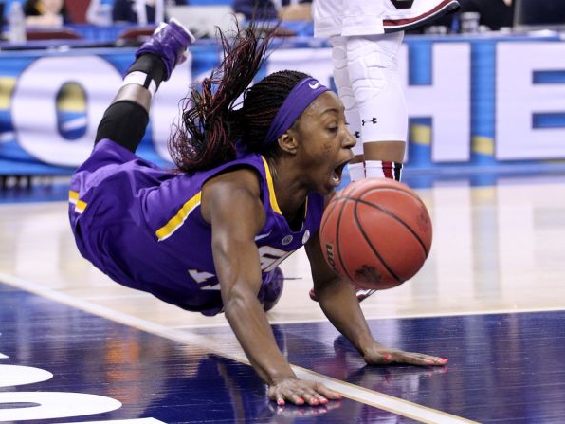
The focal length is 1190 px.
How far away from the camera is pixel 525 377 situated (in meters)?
3.31

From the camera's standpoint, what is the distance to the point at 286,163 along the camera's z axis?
3439mm

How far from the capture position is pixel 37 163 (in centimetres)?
1061

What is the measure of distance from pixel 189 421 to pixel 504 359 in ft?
3.81

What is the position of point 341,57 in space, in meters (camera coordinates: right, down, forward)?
(0.24, -0.64, 4.93)

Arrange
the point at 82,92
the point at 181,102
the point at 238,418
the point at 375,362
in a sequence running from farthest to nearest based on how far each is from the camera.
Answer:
the point at 82,92
the point at 181,102
the point at 375,362
the point at 238,418

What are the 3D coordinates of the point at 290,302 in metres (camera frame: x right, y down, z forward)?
(0.03, 0.38, 5.04)

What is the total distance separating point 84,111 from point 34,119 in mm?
450

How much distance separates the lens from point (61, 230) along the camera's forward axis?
25.3 feet

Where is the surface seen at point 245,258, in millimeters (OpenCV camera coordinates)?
(-101, 125, 3198)

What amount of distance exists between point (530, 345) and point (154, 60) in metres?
2.19

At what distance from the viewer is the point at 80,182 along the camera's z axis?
4.34 m

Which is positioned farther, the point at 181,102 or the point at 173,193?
the point at 181,102

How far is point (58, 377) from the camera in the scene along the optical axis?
3.45 m

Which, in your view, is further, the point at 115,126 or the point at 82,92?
the point at 82,92

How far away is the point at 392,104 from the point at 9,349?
1758 millimetres

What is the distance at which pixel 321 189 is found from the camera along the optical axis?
3466mm

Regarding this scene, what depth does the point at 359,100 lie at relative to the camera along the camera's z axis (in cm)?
471

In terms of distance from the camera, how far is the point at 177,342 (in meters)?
4.05

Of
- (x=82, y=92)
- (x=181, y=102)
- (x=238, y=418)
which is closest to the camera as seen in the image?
(x=238, y=418)

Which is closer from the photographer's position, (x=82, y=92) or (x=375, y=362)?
(x=375, y=362)

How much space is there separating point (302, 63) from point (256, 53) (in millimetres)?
7130

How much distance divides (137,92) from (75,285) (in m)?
1.07
